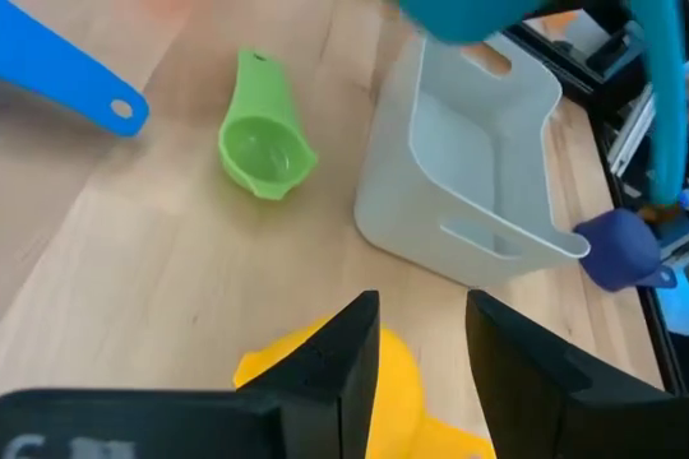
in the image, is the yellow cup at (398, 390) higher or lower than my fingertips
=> lower
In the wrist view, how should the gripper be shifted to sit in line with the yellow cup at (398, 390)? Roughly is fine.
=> left: 3 mm, then down: 75 mm
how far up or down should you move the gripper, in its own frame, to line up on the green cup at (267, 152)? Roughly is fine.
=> up: 15 mm
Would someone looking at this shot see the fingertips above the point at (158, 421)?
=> yes
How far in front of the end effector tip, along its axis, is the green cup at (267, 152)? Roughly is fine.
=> approximately 162 mm
